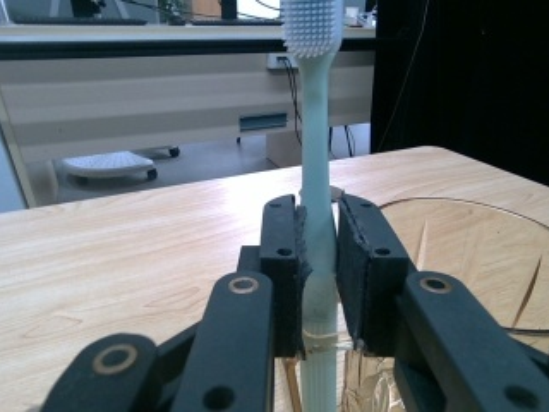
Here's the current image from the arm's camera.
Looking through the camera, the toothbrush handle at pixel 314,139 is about 10cm away.
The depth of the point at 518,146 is 120cm.
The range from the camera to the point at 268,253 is 8cm.
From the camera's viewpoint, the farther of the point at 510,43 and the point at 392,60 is the point at 392,60.
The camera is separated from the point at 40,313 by 24cm.
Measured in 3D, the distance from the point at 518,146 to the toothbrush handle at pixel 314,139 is 136cm.
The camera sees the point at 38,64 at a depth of 119cm.
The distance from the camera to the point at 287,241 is 8cm.
